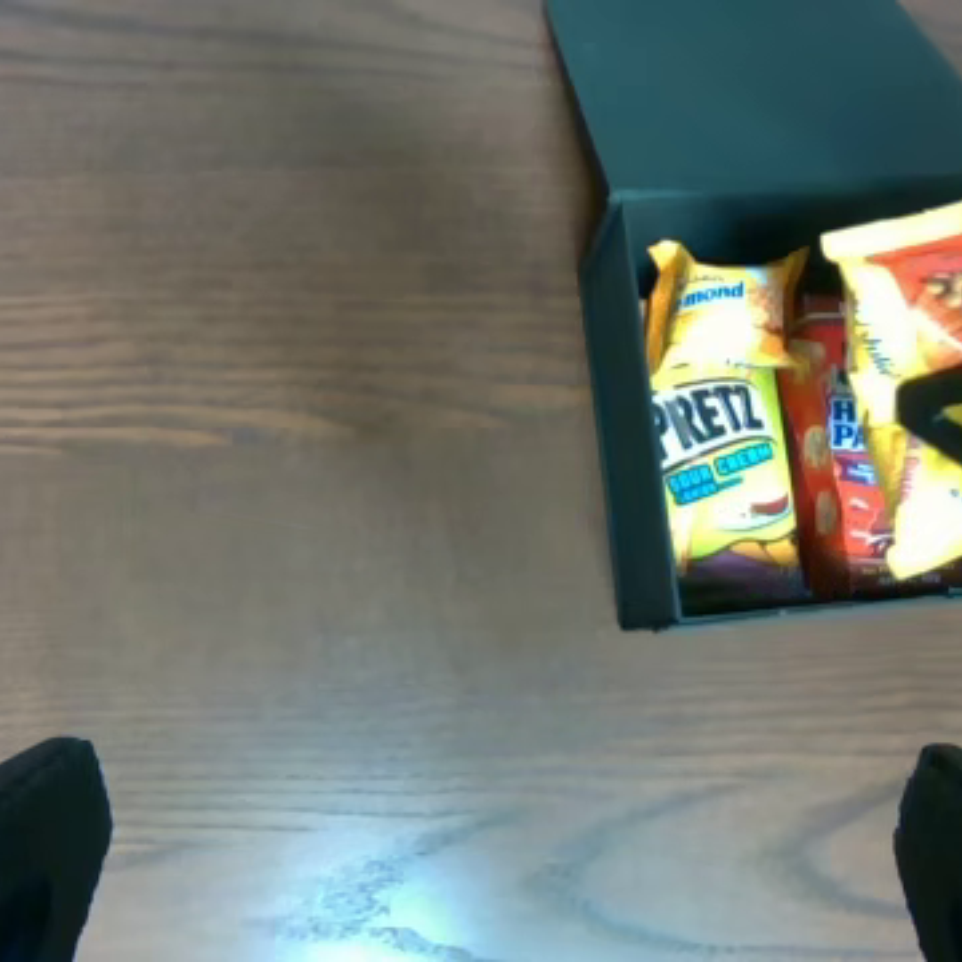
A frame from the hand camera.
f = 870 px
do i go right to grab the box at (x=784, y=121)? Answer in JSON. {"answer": true}
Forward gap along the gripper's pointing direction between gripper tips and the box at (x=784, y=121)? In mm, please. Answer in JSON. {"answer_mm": 369}
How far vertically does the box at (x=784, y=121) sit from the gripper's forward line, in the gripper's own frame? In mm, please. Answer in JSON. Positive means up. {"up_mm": 45}
